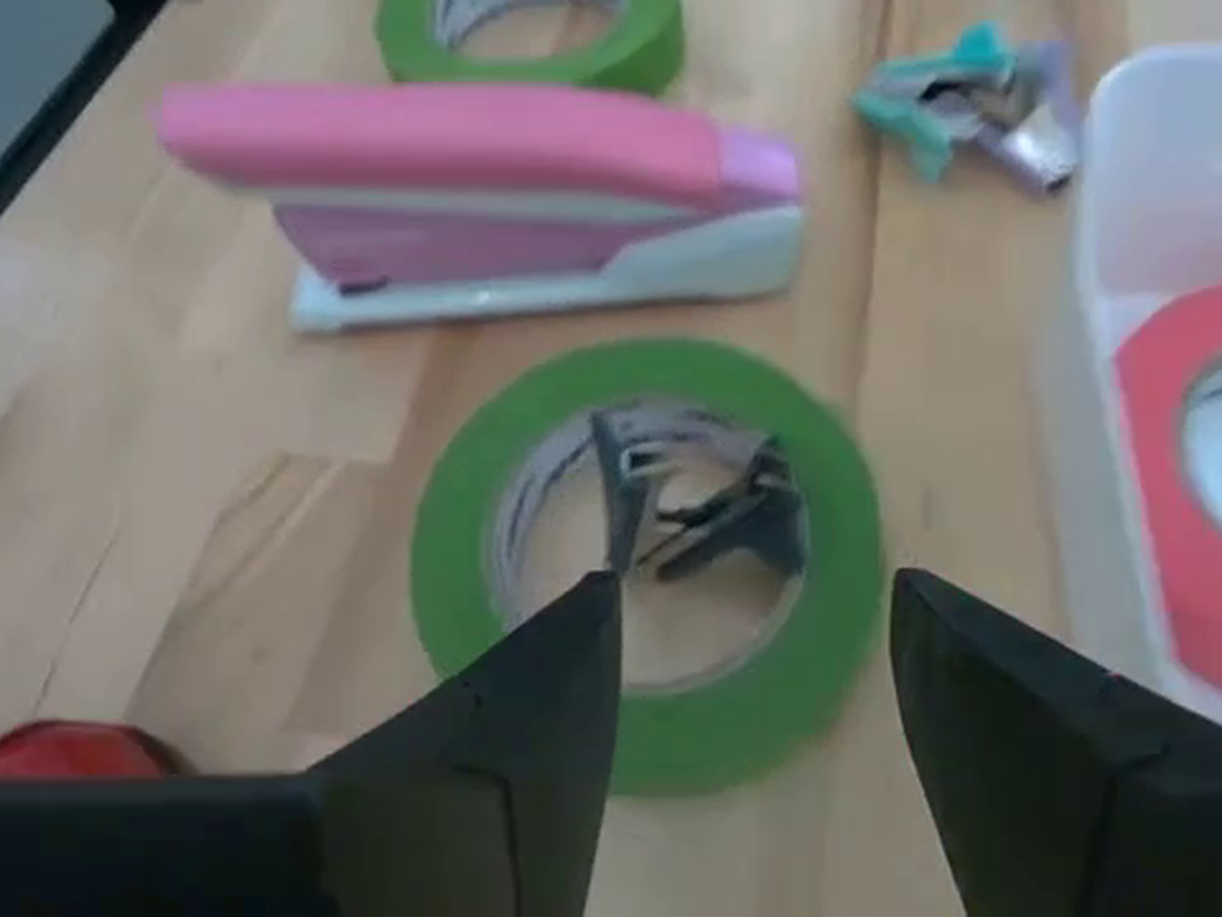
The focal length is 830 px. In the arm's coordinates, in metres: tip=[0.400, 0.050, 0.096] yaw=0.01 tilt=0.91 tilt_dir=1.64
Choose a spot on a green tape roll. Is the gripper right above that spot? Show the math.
Green tape roll: pixel (711, 734)
Spot straight below the gripper: (764, 750)
Error right in the picture ≈ -0.012 m
Error up in the picture ≈ 0.003 m
Picture right, in the arm's axes = (cos(yaw), sin(yaw)) = (cos(0.01), sin(0.01)) = (1.000, 0.010)
Picture up, in the arm's axes = (-sin(yaw), cos(yaw)) = (-0.010, 1.000)
Move = error right * picture right + error up * picture up = -0.012 * (1.000, 0.010) + 0.003 * (-0.010, 1.000) = (-0.012, 0.003) m
Target = tip + move = (0.400, 0.050) + (-0.012, 0.003) = (0.388, 0.053) m
Length of the move = sqrt((-0.012)^2 + 0.003^2) = 0.012 m
Lined up (within 0.02 m)? 0.012 < 0.02, so yes
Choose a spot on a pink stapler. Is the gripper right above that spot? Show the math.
Pink stapler: pixel (479, 202)
Spot straight below the gripper: (764, 750)
Error right in the picture ≈ -0.073 m
Error up in the picture ≈ 0.141 m
Picture right, in the arm's axes = (cos(yaw), sin(yaw)) = (cos(0.01), sin(0.01)) = (1.000, 0.010)
Picture up, in the arm's axes = (-sin(yaw), cos(yaw)) = (-0.010, 1.000)
Move = error right * picture right + error up * picture up = -0.073 * (1.000, 0.010) + 0.141 * (-0.010, 1.000) = (-0.074, 0.140) m
Target = tip + move = (0.400, 0.050) + (-0.074, 0.140) = (0.326, 0.190) m
Length of the move = sqrt((-0.074)^2 + 0.140^2) = 0.158 m
Lined up (within 0.02 m)? 0.158 >= 0.02, so no
